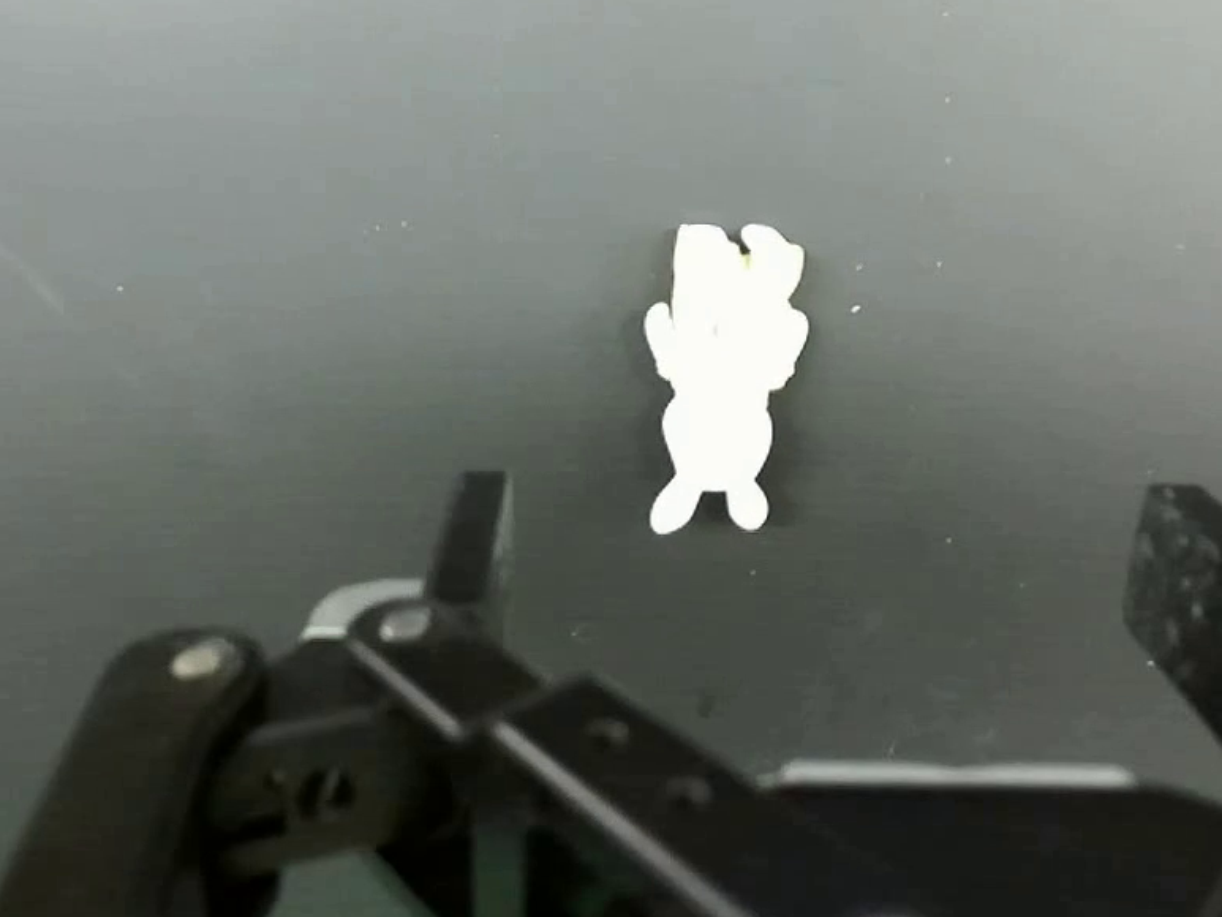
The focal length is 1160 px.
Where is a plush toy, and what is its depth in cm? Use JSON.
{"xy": [718, 366], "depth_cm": 35.5}
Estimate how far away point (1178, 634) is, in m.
0.149
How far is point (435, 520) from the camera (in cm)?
39.3
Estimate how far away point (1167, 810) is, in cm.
9.4
